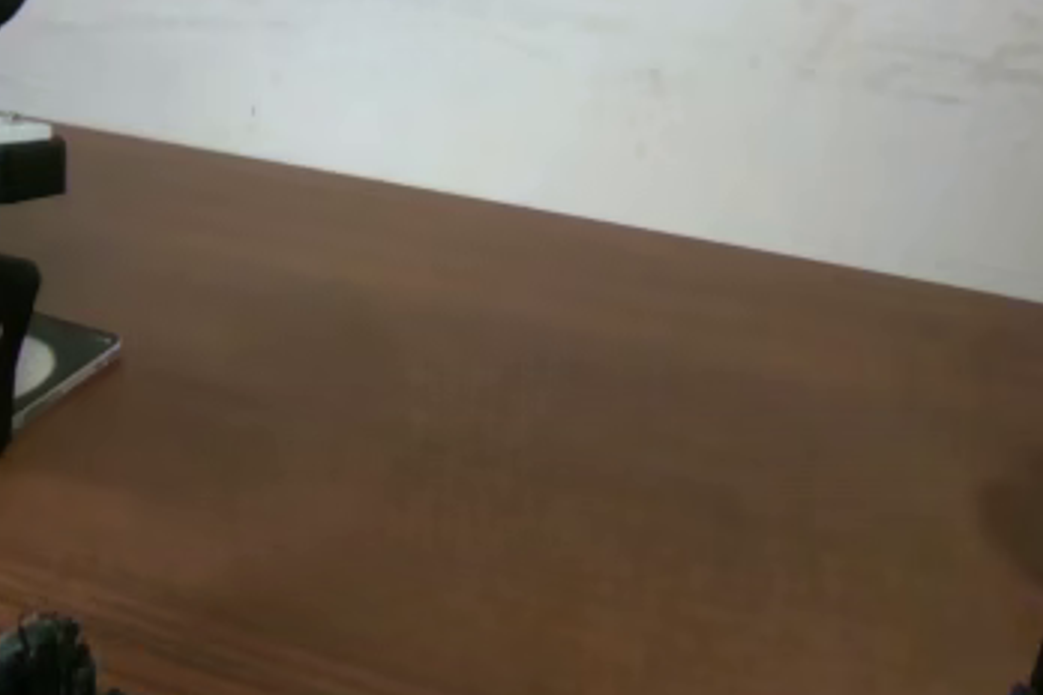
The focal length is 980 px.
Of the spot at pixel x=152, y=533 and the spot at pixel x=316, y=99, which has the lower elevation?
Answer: The spot at pixel x=152, y=533 is lower.
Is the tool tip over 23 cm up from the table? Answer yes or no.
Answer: no
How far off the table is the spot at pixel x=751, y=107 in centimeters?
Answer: It's 8.9 cm up.
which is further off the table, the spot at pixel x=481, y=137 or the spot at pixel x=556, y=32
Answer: The spot at pixel x=556, y=32 is higher.
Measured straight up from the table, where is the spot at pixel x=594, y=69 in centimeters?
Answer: It's 9.6 cm up.
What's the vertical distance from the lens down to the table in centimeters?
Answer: The camera is at 24.7 cm.
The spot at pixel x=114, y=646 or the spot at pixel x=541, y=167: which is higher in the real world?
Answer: The spot at pixel x=541, y=167 is higher.
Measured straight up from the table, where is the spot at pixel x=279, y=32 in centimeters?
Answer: Its height is 8.9 cm.
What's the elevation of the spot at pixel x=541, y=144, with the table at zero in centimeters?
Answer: It's 4.4 cm up.
